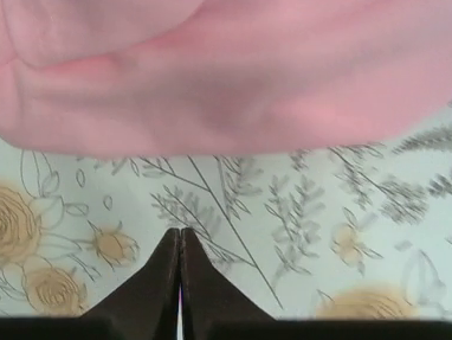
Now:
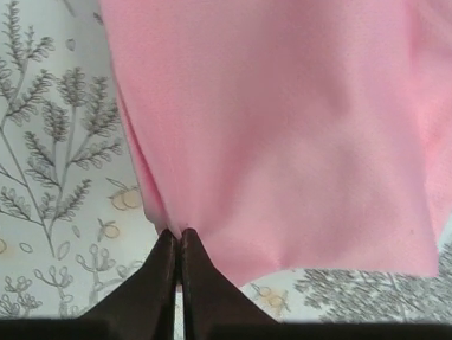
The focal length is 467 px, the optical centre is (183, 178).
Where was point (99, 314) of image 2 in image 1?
on the gripper
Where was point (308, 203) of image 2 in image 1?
out of view
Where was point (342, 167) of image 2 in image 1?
out of view
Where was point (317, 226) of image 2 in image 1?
out of view
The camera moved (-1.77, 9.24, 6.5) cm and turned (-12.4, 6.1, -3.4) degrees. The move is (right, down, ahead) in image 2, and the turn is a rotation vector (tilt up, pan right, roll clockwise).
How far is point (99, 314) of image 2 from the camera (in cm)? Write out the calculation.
Match in image 1: it moves with the camera, so can't triangulate
Estimated depth: about 8.1 cm
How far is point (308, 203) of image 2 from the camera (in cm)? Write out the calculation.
Match in image 1: out of view, so can't triangulate
Estimated depth: about 18.0 cm
